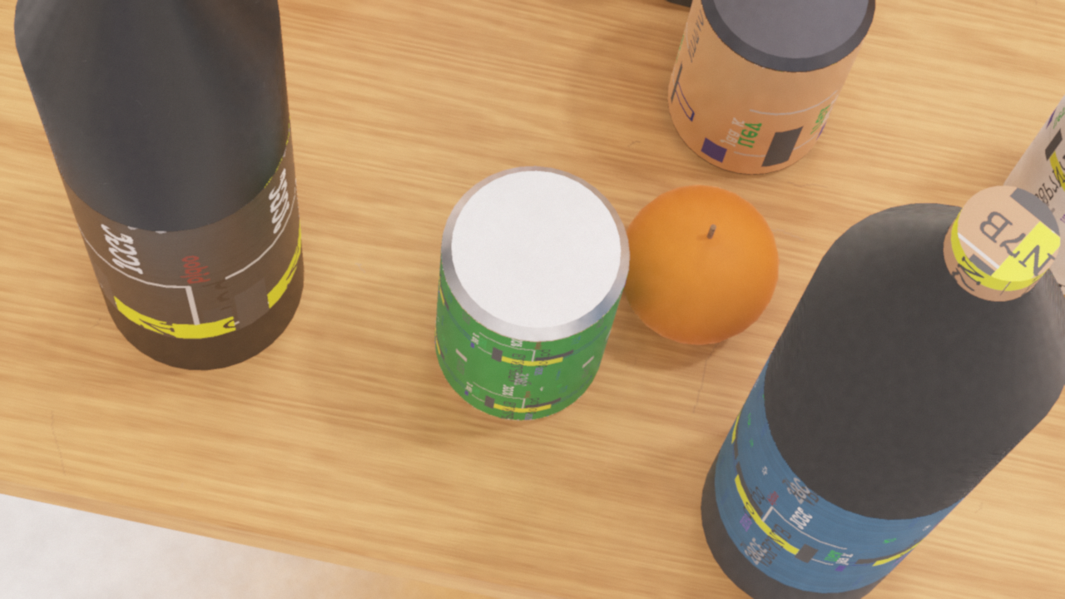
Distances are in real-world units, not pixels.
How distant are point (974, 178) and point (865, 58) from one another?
0.077 metres

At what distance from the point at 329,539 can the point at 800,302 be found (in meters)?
0.270

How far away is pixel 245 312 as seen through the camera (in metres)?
0.835

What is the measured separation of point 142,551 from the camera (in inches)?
67.11

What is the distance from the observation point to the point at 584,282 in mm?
791

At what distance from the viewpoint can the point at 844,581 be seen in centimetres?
80.8

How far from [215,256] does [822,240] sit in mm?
296

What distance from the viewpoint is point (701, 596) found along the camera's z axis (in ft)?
2.829

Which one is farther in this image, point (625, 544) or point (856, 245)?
point (625, 544)

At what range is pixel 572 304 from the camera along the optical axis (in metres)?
0.788

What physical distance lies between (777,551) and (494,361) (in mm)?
135

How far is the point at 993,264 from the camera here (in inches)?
23.03

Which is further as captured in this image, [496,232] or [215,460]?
[215,460]

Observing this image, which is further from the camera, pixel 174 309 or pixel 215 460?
pixel 215 460

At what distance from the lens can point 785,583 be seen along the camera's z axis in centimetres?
82.4

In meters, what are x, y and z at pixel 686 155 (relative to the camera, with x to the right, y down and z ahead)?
(0.070, -0.066, 0.936)

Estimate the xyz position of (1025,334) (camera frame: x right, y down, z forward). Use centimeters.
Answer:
(15.0, 1.0, 61.9)
